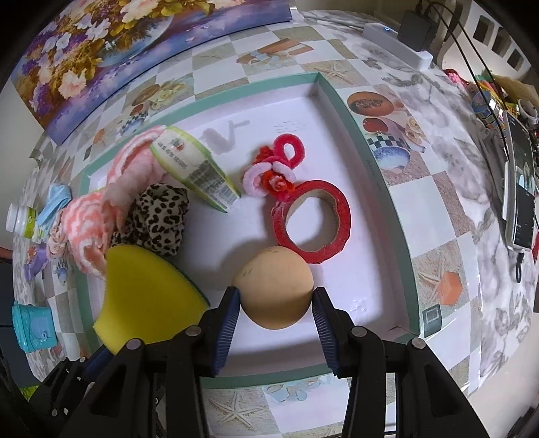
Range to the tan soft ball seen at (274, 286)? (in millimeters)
Roughly 115 mm from the viewpoint.
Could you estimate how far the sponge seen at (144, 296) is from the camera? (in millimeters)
99 mm.
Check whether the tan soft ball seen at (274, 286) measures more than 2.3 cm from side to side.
yes
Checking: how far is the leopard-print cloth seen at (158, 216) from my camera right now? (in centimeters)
It's about 12 cm away.
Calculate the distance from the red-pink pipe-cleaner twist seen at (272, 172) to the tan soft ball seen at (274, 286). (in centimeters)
7 cm or so.
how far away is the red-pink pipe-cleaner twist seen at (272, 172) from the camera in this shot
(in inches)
Close to 5 in.
